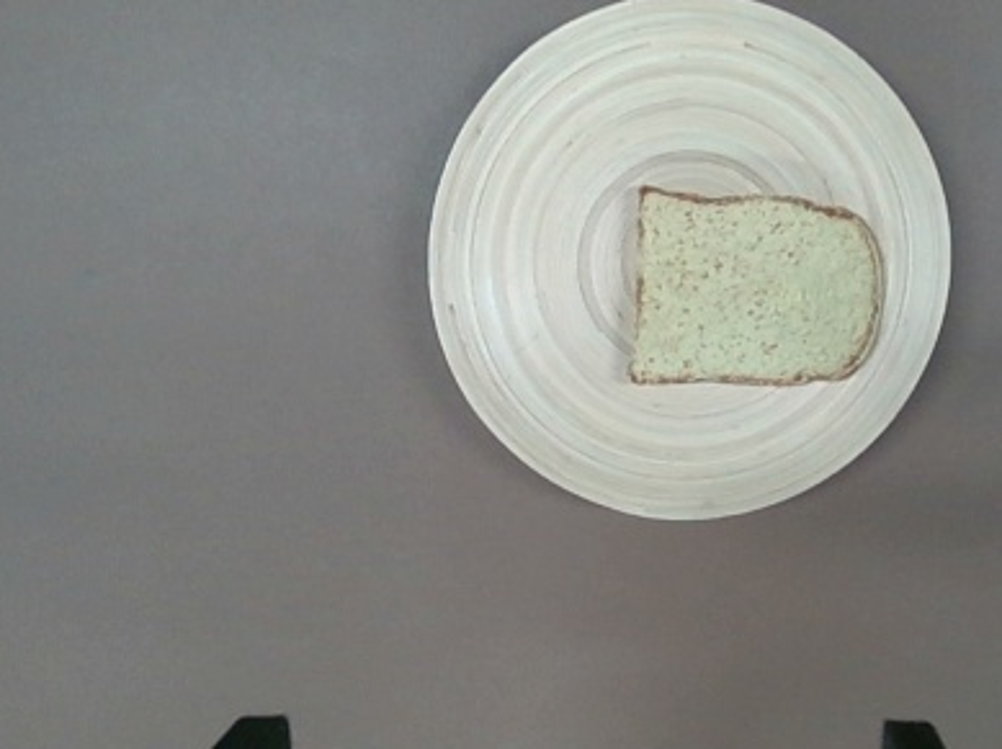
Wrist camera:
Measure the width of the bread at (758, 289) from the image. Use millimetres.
142 mm
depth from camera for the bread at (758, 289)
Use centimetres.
59.1 cm
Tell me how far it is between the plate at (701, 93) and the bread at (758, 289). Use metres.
0.119 m
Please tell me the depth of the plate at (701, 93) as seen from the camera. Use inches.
22.9 in
